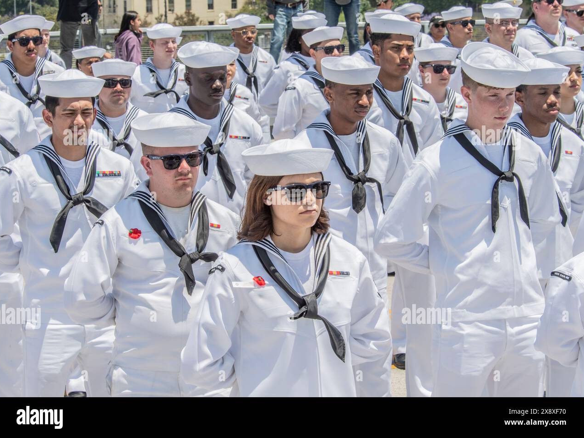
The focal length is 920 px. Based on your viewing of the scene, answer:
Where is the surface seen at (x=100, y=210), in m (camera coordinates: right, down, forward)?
(-1.18, -0.05, 5.63)

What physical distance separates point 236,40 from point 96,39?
2147mm

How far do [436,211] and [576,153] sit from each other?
215cm

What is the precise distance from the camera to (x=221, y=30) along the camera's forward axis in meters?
16.4

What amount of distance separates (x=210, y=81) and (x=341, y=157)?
1.39m

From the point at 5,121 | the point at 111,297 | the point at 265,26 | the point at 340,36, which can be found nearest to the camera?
the point at 111,297

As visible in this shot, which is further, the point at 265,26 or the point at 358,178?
the point at 265,26

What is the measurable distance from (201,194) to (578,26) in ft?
28.6

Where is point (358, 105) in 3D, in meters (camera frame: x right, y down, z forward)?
(0.46, -0.78, 6.32)

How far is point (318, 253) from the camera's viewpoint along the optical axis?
4109mm

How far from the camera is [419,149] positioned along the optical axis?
7708mm

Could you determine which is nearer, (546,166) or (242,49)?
(546,166)

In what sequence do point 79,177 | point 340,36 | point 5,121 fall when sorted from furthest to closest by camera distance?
1. point 340,36
2. point 5,121
3. point 79,177

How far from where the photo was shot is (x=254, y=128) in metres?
7.18

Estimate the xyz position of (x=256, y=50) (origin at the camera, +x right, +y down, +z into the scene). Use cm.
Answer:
(-48, -229, 1244)

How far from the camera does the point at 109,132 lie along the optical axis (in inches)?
321

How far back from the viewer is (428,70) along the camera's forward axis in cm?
928

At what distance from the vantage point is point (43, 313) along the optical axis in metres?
5.60

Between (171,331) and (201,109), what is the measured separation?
265cm

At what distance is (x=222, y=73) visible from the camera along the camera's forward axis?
709 cm

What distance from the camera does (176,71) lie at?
1084cm

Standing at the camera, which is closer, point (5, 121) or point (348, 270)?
point (348, 270)

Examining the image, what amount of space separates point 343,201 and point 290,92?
2.91 metres
